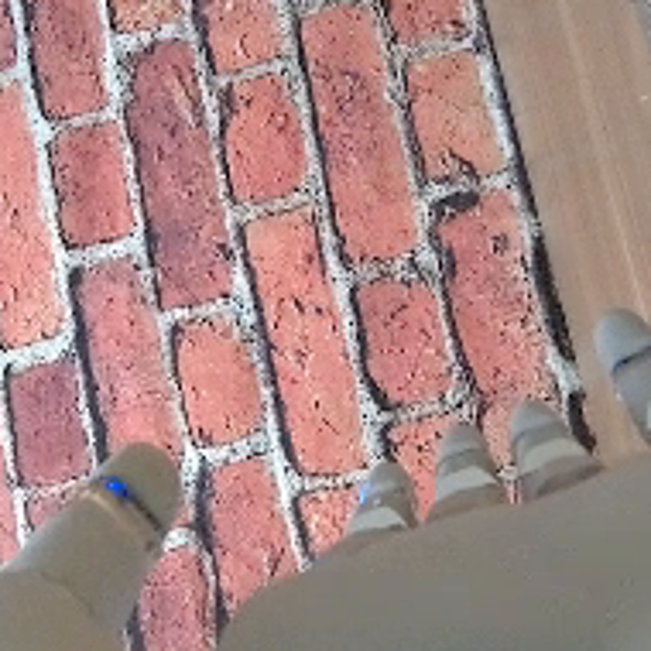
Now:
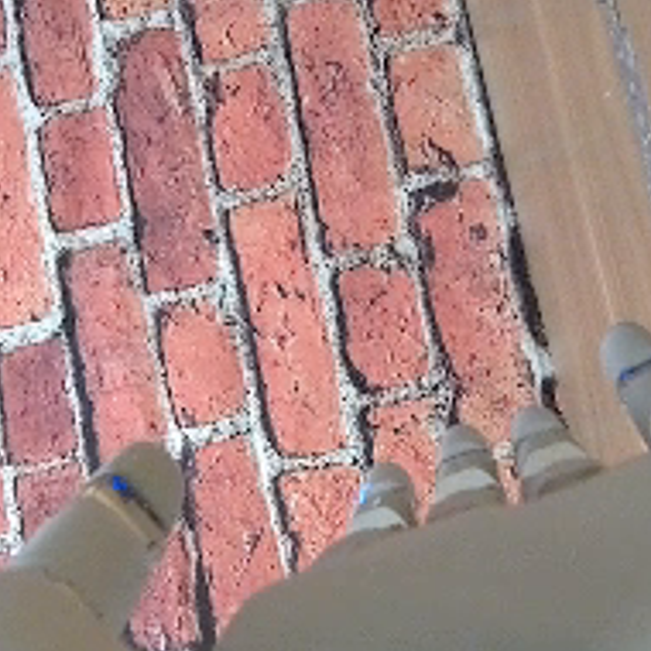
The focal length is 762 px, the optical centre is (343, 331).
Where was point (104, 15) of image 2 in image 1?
[116, 28]
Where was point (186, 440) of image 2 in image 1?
[203, 460]
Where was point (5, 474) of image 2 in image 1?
[16, 498]
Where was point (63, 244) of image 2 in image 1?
[75, 261]
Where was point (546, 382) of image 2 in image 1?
[573, 396]
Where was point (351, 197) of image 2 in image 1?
[369, 208]
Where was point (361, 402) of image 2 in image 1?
[382, 419]
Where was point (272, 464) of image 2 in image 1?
[292, 484]
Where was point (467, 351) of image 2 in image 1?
[491, 365]
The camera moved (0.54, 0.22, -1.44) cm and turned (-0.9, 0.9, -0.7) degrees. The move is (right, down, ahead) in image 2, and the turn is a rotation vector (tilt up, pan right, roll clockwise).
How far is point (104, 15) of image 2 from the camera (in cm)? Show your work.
In image 1: (116, 28)
Lens distortion: small, but non-square pixels can throw off triangulation
Depth: about 60.1 cm
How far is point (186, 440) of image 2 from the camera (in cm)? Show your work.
In image 1: (203, 460)
Lens distortion: small, but non-square pixels can throw off triangulation
Depth: about 57.4 cm
